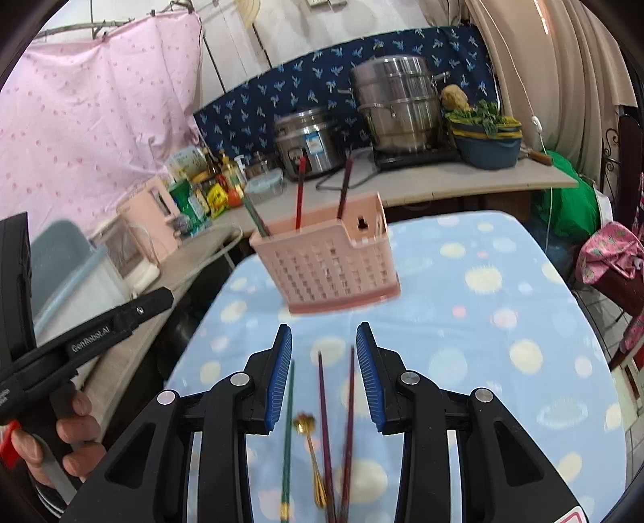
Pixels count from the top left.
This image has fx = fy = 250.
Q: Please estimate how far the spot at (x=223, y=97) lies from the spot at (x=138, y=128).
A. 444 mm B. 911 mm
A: A
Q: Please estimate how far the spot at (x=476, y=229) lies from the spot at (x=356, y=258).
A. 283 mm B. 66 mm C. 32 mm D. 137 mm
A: A
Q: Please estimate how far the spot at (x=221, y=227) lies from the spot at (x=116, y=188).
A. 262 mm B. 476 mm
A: B
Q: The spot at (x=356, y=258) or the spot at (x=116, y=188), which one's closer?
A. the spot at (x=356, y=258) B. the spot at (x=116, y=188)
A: A
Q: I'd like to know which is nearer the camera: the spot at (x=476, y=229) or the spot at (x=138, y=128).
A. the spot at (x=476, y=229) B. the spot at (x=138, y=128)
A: A
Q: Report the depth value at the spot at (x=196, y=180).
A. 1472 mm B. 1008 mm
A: B
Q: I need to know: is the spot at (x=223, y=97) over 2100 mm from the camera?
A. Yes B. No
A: B
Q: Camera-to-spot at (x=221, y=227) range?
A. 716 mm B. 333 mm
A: A
